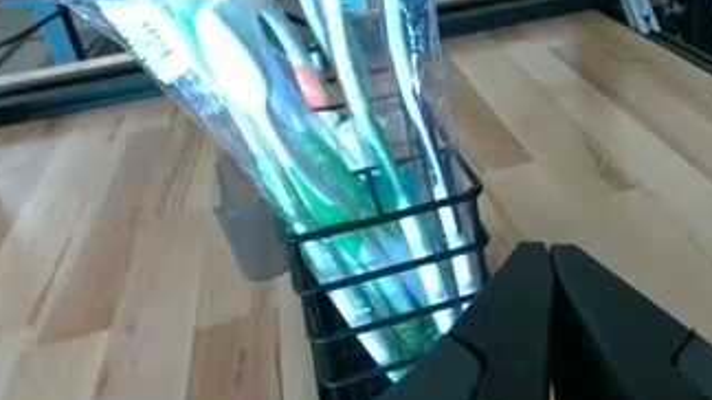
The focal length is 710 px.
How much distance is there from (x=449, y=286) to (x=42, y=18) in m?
1.730

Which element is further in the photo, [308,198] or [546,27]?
[546,27]

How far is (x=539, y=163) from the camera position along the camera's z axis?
0.485m

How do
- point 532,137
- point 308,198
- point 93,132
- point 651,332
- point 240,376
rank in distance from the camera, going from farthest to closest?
point 93,132
point 532,137
point 240,376
point 308,198
point 651,332

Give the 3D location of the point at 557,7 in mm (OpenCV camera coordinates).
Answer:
(226, -216, 766)

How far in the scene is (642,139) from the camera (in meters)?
0.483

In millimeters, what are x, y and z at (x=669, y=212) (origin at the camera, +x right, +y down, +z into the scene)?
(187, 8, 401)

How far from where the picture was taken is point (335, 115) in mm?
268

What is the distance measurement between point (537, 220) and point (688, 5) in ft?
1.633

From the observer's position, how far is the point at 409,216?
264 millimetres

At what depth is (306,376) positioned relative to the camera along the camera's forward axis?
35.1 cm

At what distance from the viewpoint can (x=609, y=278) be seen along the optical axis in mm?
88

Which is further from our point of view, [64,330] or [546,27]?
[546,27]

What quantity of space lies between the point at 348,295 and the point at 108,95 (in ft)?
1.864

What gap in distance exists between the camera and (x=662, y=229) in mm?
387

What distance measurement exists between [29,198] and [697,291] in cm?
49.6

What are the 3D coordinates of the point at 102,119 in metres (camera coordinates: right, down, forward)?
(-0.239, -0.079, 0.736)

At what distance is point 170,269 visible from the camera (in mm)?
462

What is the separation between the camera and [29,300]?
0.465m

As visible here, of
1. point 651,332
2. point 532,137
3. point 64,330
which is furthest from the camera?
point 532,137

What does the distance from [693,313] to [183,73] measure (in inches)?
9.91

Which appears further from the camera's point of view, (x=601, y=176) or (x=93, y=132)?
(x=93, y=132)
